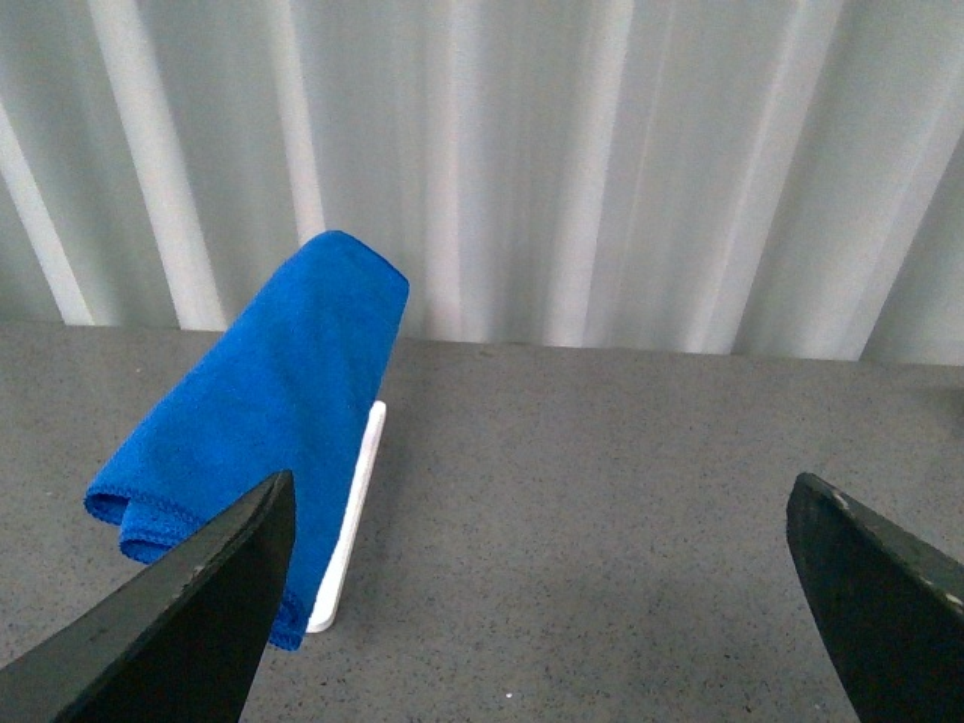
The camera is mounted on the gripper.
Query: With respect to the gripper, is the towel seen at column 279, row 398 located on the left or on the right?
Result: left
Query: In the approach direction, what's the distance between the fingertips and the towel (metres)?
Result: 0.212
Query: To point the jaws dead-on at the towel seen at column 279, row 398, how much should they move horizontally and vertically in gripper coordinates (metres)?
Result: left: 0.124 / down: 0.116
